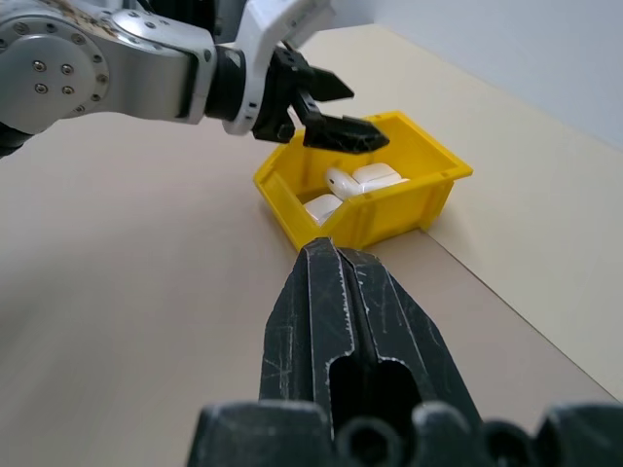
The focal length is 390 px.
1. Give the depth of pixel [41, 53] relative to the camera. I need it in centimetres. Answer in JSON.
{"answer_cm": 18.8}
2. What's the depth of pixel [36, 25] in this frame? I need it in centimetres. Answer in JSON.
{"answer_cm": 18.3}
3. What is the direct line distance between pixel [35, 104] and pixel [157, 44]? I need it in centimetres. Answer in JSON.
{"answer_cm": 7.3}
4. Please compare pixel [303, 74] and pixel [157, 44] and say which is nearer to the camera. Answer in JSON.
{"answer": "pixel [157, 44]"}
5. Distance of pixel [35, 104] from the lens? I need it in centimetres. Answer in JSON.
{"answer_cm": 20.1}
